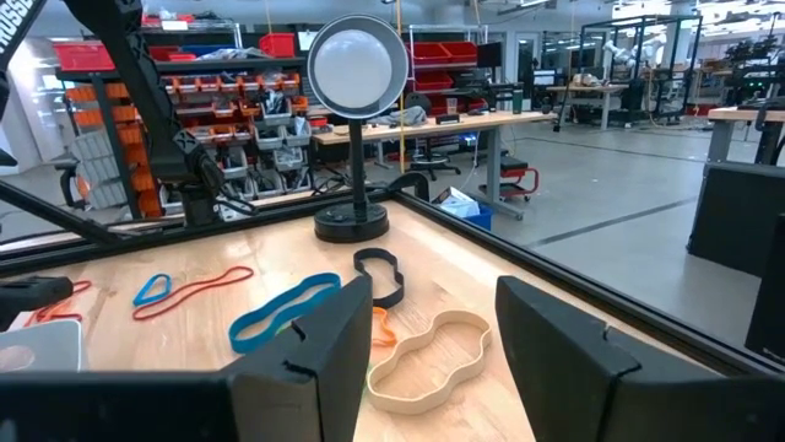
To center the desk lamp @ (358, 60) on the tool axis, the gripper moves 5.4 centimetres left and 6.9 centimetres up.
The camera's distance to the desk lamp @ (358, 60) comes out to 48.0 centimetres.
